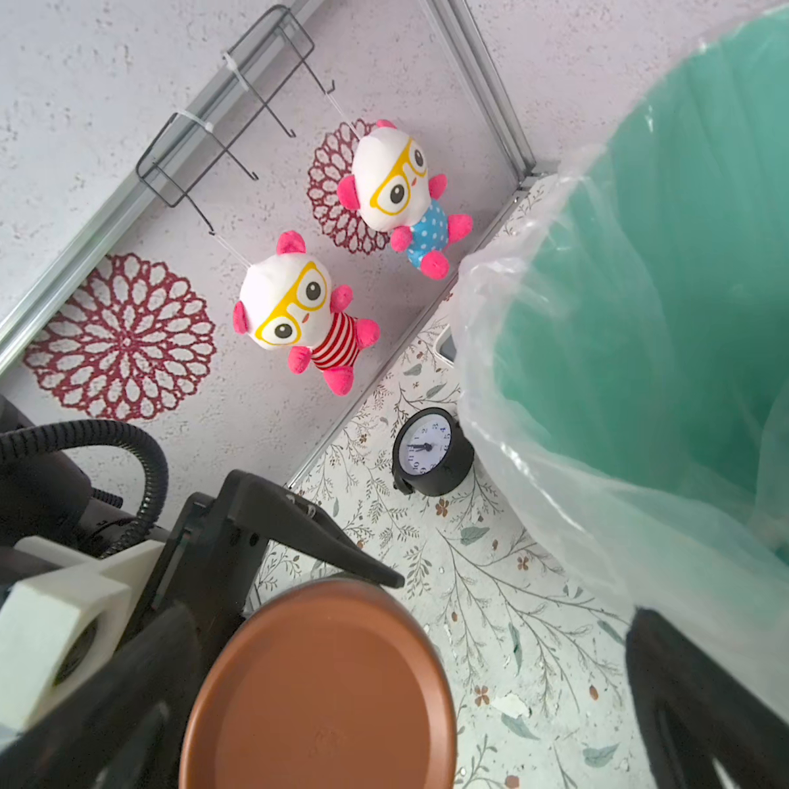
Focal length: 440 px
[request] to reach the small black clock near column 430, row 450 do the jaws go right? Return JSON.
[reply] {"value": true}
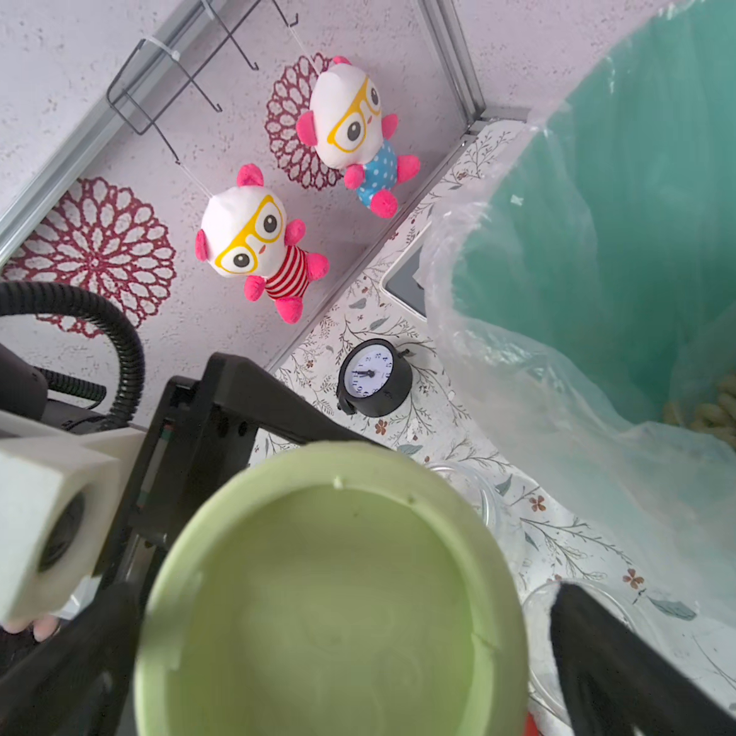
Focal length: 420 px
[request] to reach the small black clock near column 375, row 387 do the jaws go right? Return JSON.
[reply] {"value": true}
